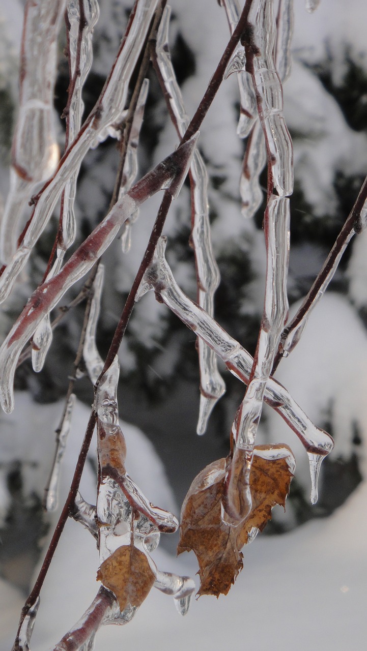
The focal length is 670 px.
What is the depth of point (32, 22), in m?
0.149
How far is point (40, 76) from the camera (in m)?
0.147
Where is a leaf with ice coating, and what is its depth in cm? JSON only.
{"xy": [213, 525], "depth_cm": 19.9}
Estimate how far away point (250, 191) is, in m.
0.272
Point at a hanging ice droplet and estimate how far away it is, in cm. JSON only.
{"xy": [41, 344], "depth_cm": 23.1}
